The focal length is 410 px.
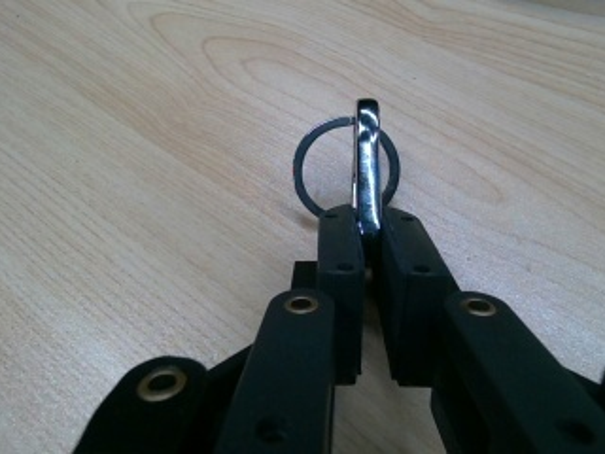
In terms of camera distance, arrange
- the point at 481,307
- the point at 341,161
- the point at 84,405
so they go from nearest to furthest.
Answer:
the point at 481,307, the point at 84,405, the point at 341,161

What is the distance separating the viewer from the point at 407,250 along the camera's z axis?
8.1 centimetres

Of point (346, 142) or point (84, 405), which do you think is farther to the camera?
point (346, 142)

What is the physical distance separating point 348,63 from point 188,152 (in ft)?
0.214

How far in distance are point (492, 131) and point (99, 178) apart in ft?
0.417

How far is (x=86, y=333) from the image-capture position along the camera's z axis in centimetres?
11.2

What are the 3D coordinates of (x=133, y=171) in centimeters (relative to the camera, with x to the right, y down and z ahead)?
(-5.4, -1.8, 13.6)

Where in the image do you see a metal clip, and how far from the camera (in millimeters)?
(367, 161), 93 millimeters

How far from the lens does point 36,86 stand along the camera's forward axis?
0.161 m

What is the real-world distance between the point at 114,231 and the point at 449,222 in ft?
0.322

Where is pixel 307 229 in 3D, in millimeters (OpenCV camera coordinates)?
(2, 1, 118)

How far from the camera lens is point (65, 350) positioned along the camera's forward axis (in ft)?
0.361

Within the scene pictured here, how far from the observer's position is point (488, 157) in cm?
12.3

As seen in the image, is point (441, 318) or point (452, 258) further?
point (452, 258)

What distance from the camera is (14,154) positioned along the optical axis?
0.476 ft

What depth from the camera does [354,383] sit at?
8.9 centimetres

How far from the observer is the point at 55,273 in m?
0.121

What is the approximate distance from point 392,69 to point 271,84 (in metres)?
0.043
